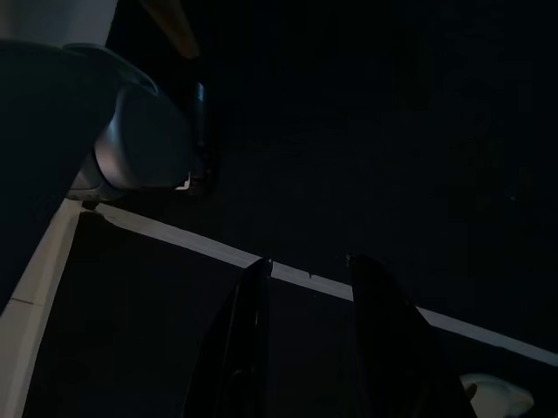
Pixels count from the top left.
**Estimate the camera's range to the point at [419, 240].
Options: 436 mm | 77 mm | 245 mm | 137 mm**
436 mm

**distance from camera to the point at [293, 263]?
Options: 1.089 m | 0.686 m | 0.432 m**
0.432 m

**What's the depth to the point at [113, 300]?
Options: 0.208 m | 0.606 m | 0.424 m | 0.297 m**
0.424 m

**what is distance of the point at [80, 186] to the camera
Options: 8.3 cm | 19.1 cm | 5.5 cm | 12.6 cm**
19.1 cm

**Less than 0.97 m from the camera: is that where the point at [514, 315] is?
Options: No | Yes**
Yes

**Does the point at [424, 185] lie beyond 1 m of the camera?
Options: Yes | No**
No

